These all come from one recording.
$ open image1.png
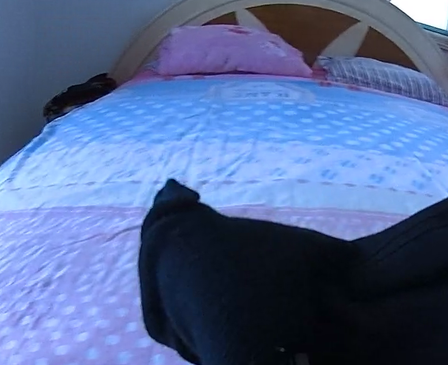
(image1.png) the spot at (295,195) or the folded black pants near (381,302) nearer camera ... folded black pants near (381,302)
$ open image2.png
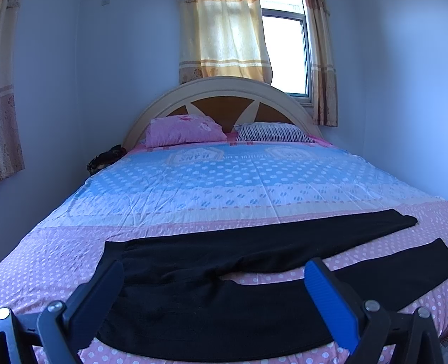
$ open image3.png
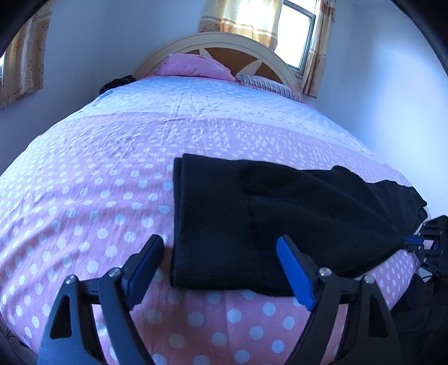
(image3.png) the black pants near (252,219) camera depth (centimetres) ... 13.0
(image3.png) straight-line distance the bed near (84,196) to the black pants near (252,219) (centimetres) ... 15.3
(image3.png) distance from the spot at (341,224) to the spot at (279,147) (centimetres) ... 19.3
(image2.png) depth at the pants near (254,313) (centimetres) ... 27.4
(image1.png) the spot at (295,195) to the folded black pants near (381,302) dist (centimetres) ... 28.6
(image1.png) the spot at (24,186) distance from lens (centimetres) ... 47.4
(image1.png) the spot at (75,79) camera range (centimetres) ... 183.1
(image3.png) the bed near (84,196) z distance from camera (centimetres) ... 12.4
